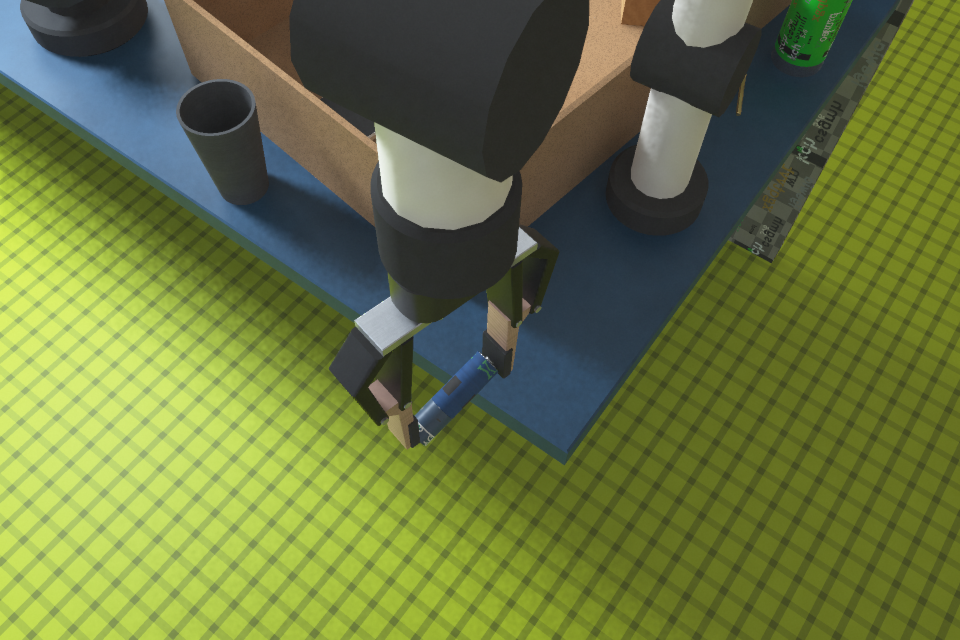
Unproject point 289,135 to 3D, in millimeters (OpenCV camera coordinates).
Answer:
(-185, -180, 815)

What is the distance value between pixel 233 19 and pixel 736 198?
0.560 metres

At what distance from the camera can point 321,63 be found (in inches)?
11.09

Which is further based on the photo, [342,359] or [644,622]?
[644,622]

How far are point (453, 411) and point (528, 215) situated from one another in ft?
1.069

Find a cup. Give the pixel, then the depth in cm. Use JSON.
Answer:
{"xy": [229, 148], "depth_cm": 74.0}

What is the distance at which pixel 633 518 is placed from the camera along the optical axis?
4.186 feet

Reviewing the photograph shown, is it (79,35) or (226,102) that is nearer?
(226,102)

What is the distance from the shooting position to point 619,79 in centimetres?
75.4

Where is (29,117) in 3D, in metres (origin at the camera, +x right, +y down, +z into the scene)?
(-0.908, -0.408, 1.689)

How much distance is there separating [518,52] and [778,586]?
1.160 metres

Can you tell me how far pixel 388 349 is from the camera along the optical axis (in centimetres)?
39.5

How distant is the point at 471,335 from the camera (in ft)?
2.445

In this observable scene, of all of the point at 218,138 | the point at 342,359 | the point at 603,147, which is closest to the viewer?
the point at 342,359

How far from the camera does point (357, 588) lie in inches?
47.99

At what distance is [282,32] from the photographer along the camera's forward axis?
941 millimetres

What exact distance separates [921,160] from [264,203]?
1.377 m

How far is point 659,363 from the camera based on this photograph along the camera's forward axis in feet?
4.636
